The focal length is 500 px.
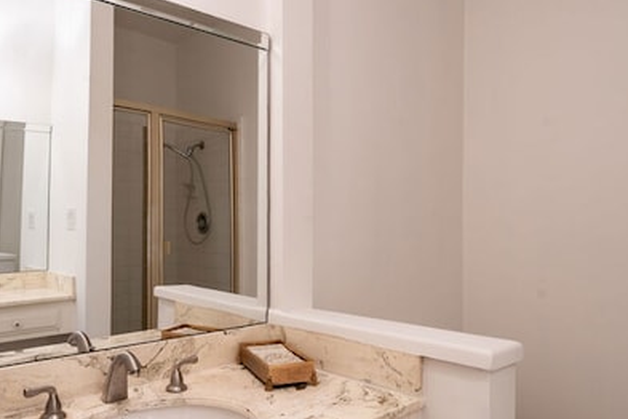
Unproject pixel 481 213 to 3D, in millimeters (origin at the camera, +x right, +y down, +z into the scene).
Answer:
(791, 22, 2487)

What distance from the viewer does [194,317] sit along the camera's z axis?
1464 millimetres

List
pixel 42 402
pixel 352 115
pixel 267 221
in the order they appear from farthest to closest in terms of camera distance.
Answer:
pixel 352 115 > pixel 267 221 > pixel 42 402

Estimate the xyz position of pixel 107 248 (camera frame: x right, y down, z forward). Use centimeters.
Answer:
(-56, 11, 131)

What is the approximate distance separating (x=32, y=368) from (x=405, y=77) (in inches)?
70.1

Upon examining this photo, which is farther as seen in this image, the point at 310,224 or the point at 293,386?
the point at 310,224

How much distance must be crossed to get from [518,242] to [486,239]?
15cm

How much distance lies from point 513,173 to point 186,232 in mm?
1598

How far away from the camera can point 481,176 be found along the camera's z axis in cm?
250

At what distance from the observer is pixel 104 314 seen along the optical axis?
50.2 inches

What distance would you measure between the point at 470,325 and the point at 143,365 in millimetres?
1719

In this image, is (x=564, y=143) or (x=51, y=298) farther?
(x=564, y=143)

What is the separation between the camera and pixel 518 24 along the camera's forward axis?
7.88ft

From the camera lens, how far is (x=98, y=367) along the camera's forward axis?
1.19 metres

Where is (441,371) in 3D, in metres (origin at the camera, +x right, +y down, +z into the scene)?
(0.31, 0.40, 1.25)

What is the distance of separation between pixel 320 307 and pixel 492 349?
0.75 metres

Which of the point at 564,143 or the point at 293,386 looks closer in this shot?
the point at 293,386

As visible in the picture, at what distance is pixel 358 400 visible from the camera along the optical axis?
4.03ft

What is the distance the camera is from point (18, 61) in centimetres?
115

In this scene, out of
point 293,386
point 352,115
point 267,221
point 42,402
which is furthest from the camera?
point 352,115

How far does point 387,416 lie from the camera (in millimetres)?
1155

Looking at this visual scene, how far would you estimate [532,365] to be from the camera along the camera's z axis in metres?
2.31

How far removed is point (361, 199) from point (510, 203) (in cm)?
83
